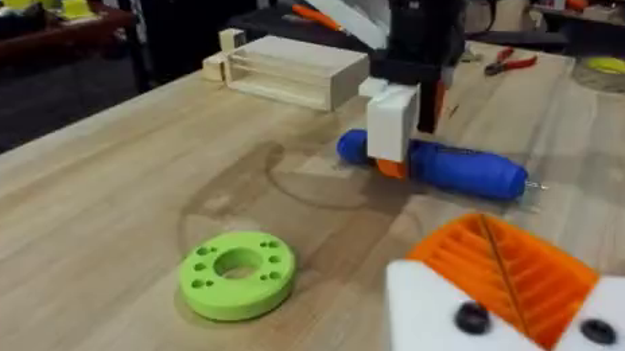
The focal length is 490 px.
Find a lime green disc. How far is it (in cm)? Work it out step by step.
Pixel: (237, 269)
Opposite edges: (179, 277), (294, 277)
Apparent size = 294 − 179 = 115 px
True size ≈ 8.7 cm
Distance = focal length × true size ÷ apparent size = 490 × 8.7 ÷ 115 = 37.1 cm
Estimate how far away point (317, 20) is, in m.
0.831
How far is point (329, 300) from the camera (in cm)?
38.4
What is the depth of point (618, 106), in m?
0.706
